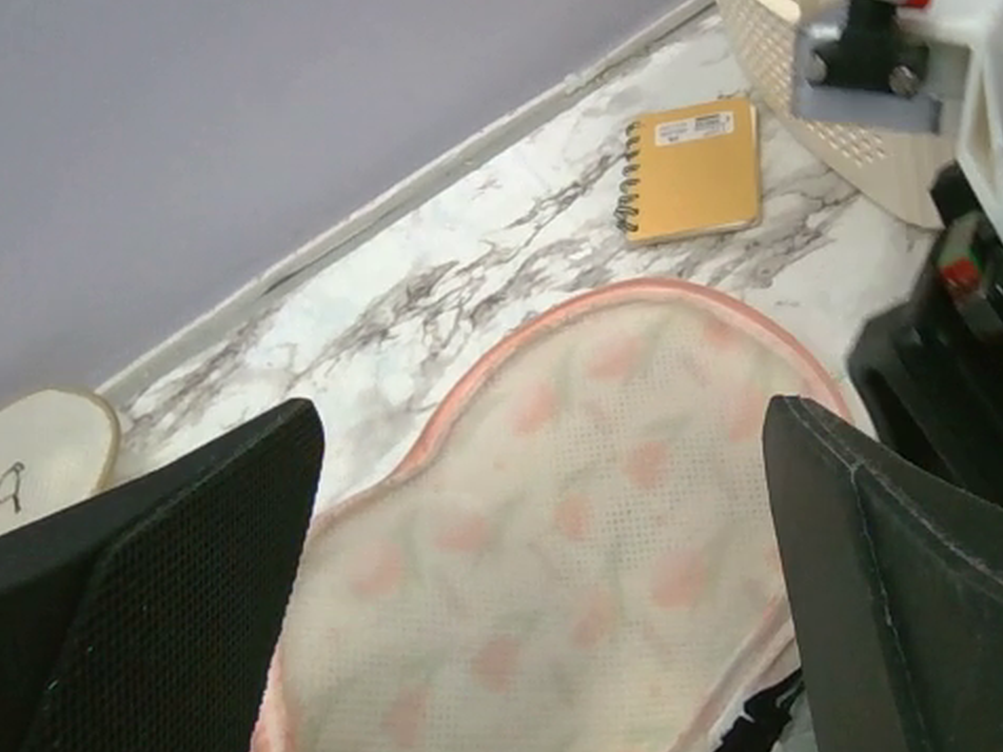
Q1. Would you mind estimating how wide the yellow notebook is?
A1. roughly 0.083m

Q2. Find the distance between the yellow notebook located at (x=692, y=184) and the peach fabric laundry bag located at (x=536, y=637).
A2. roughly 0.275m

